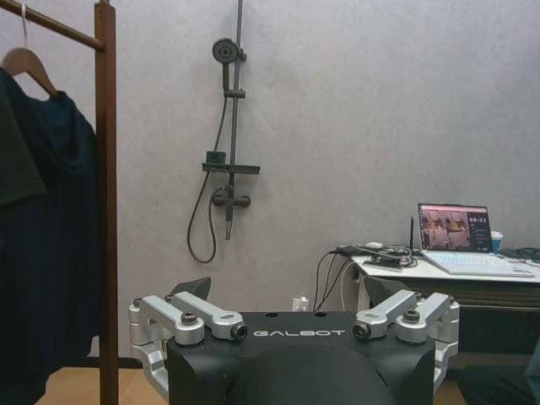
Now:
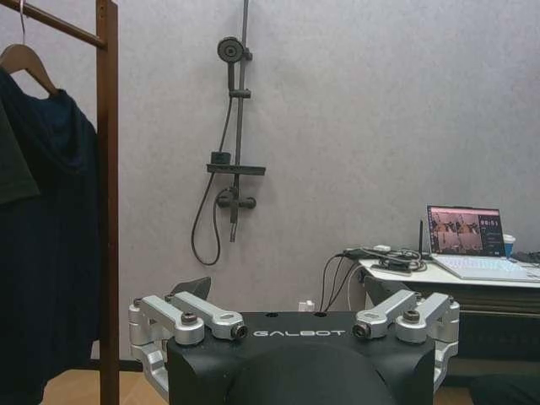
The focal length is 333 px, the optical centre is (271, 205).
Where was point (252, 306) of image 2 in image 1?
[248, 304]
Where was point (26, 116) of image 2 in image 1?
[29, 117]
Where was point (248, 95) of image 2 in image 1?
[243, 95]
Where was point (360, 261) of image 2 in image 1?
[353, 258]
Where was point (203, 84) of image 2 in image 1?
[198, 85]
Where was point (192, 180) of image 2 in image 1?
[188, 179]
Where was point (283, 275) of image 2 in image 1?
[277, 272]
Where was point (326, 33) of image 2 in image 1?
[319, 34]
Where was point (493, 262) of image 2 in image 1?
[481, 258]
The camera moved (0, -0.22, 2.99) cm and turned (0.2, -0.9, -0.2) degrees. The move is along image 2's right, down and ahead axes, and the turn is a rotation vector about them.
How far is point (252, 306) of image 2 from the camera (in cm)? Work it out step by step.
Same point in image 1: (248, 304)
Lens distortion: small
Without the rotation = (248, 304) rotated by (-0.2, 0.9, 0.2) degrees = (253, 305)
Parallax in x = 253 − 252 = 1 px, too small to triangulate
Estimated depth ≈ 176.0 cm
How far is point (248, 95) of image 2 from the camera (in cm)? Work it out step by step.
Same point in image 1: (243, 95)
Lens distortion: small
Without the rotation = (243, 95) rotated by (-0.2, 0.9, 0.2) degrees = (249, 96)
Parallax in x = 249 − 248 = 1 px, too small to triangulate
Estimated depth ≈ 160.5 cm
